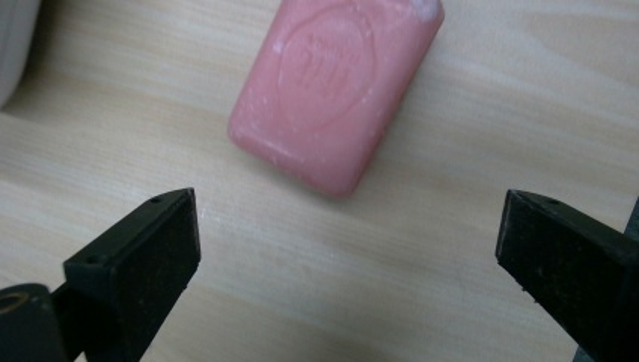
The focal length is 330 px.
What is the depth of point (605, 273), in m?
0.062
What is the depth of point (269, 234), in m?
0.154
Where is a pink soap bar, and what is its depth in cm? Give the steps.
Location: (336, 91)
Opposite edges: (266, 39), (397, 105)
Apparent span = √((397 - 266)² + (105 - 39)²) = 147 px
True span ≈ 5.2 cm
Depth = focal length × true span / apparent span = 330 × 5.2 / 147 = 11.7 cm
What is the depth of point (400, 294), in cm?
14.7
